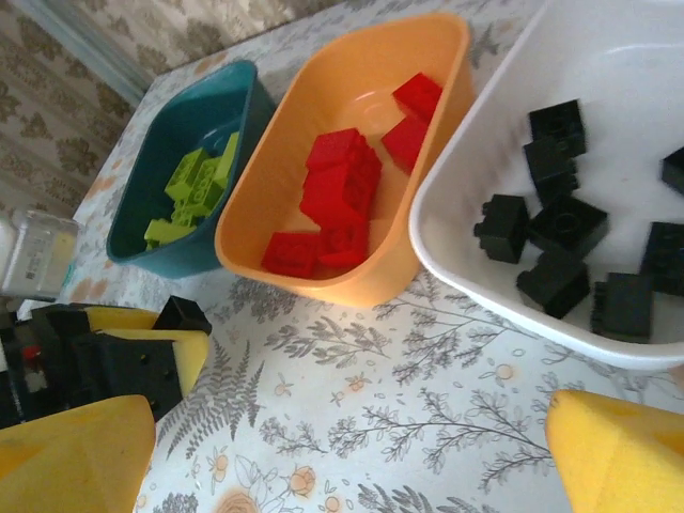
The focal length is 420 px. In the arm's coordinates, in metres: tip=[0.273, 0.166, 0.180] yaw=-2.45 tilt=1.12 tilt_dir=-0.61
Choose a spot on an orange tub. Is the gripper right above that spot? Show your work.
Orange tub: at (345, 84)
Where the gripper would land: (506, 484)
Gap right in the picture ≈ -0.064 m
Gap up in the picture ≈ 0.345 m
Picture right, in the arm's axes = (cos(yaw), sin(yaw)) = (cos(-2.45), sin(-2.45)) = (-0.770, -0.638)
Picture up, in the arm's axes = (-sin(yaw), cos(yaw)) = (0.638, -0.770)
Move = gap right * picture right + gap up * picture up = -0.064 * (-0.770, -0.638) + 0.345 * (0.638, -0.770) = (0.269, -0.225) m
Target = tip + move = (0.273, 0.166) + (0.269, -0.225) = (0.542, -0.059) m
Distance to move = sqrt(0.269^2 + (-0.225)^2) = 0.351 m
Lined up (within 0.02 m)? 0.351 >= 0.02, so no
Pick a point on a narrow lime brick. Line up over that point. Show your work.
Narrow lime brick: at (179, 187)
Where the gripper would land: (506, 484)
Gap right in the picture ≈ -0.271 m
Gap up in the picture ≈ 0.303 m
Picture right, in the arm's axes = (cos(yaw), sin(yaw)) = (cos(-2.45), sin(-2.45)) = (-0.770, -0.638)
Picture up, in the arm's axes = (-sin(yaw), cos(yaw)) = (0.638, -0.770)
Move = gap right * picture right + gap up * picture up = -0.271 * (-0.770, -0.638) + 0.303 * (0.638, -0.770) = (0.402, -0.060) m
Target = tip + move = (0.273, 0.166) + (0.402, -0.060) = (0.675, 0.106) m
Distance to move = sqrt(0.402^2 + (-0.060)^2) = 0.406 m
Already lined up (within 0.02 m)? 0.406 >= 0.02, so no
